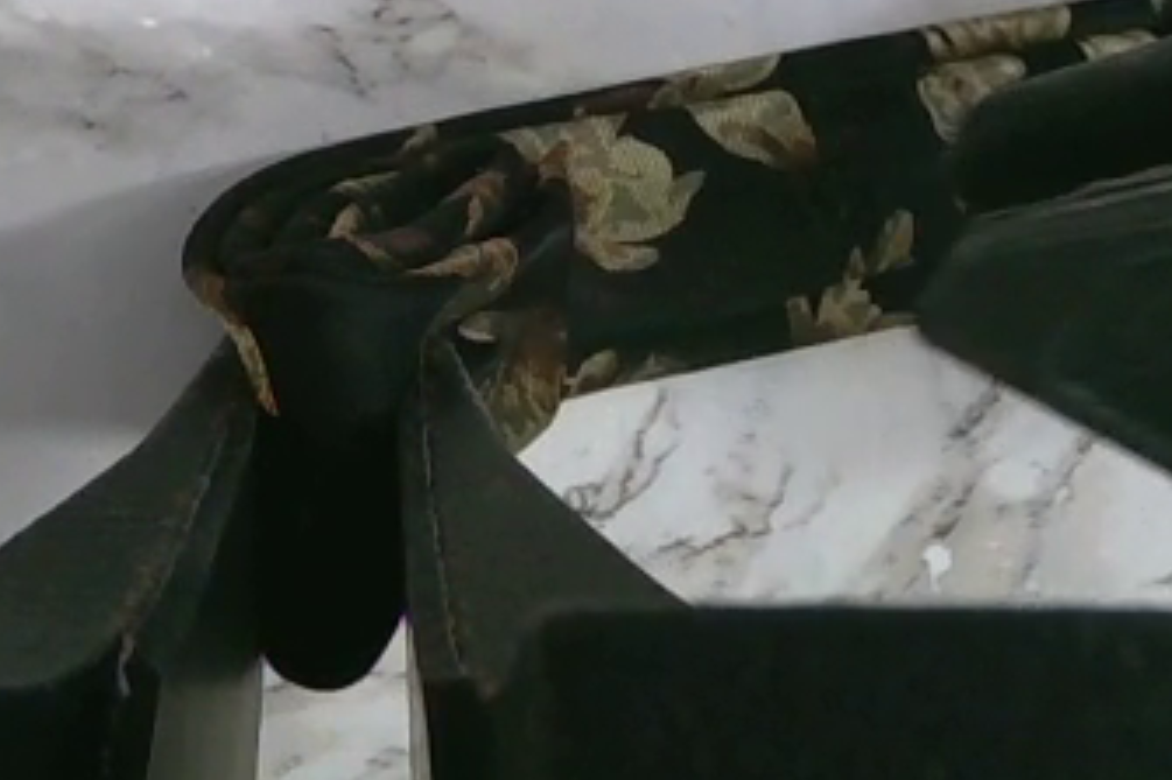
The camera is 16.9 centimetres above the tabletop.
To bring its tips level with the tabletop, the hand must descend 3.7 centimetres.
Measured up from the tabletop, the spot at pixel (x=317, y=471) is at 6.2 centimetres.
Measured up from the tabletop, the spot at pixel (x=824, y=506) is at 0.0 centimetres.
